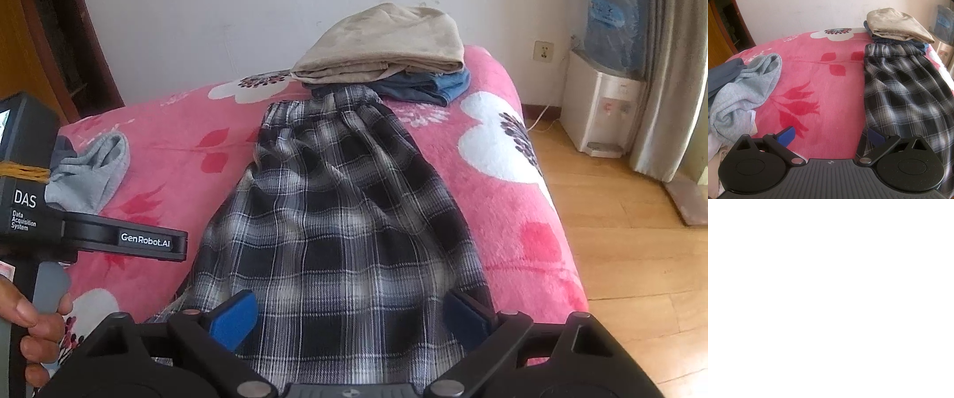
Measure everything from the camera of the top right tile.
Relative to the camera, the pink bed at pixel (819, 73) sits at a depth of 29 cm.
From the look of it, the crumpled grey sweatshirt at pixel (743, 95) is 18 cm from the camera.
Of pixel (748, 39) and the plaid trousers at pixel (903, 95), the one sitting further away is pixel (748, 39).
